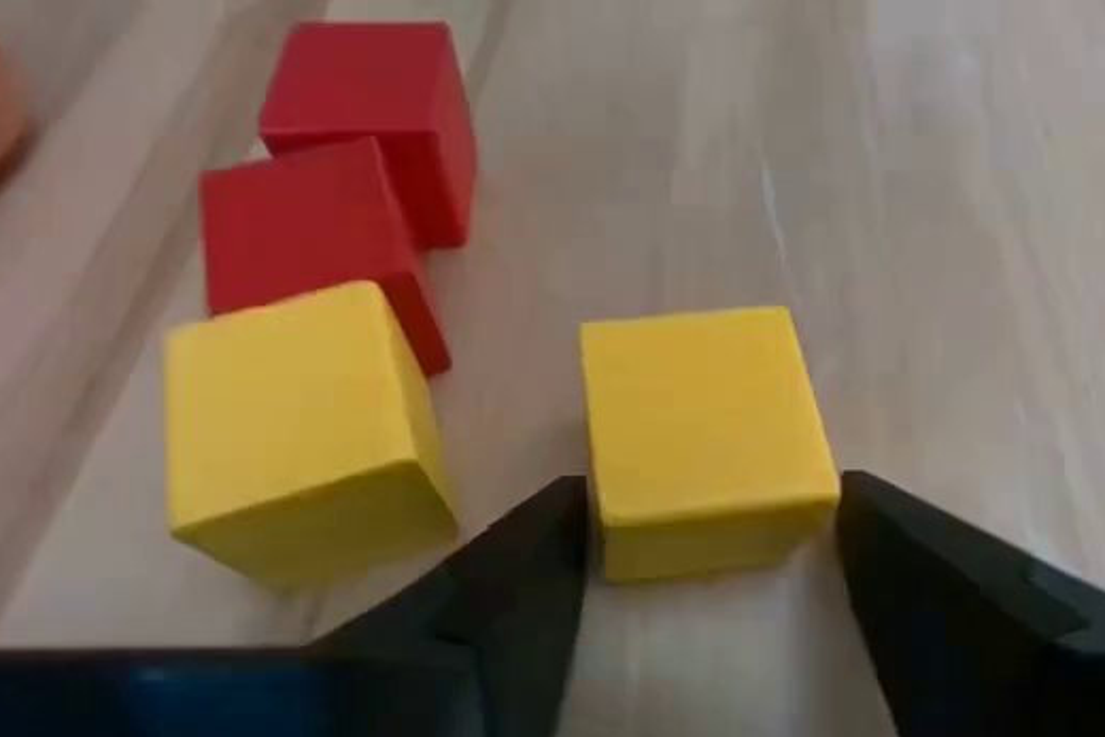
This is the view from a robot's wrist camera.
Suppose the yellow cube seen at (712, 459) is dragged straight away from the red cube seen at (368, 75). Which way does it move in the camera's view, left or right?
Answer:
right
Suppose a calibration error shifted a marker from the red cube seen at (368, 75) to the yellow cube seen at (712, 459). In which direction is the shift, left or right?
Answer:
right
